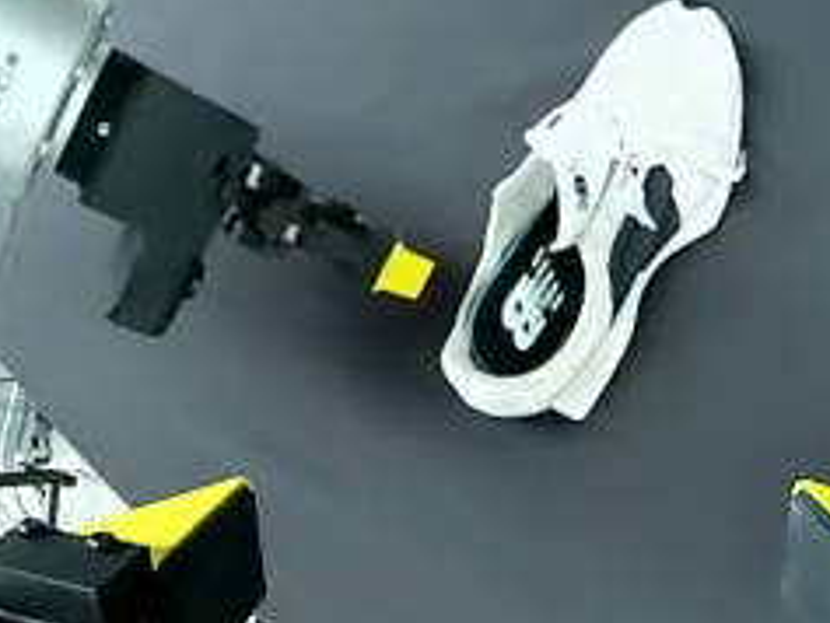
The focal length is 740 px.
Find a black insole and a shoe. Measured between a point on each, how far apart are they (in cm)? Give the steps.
Black insole: at (530, 302), depth ≈ 44.3 cm
Shoe: at (632, 169), depth ≈ 42.1 cm
Offset in the image plane ≈ 9.8 cm
Depth offset = 44.3 − 42.1 = 2.2 cm
Total distance = √(offset in the image plane² + depth offset²) = √(9.8² + 2.2²) = 10.0 cm
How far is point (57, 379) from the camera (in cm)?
70.0
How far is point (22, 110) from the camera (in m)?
0.23
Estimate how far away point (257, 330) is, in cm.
59.5
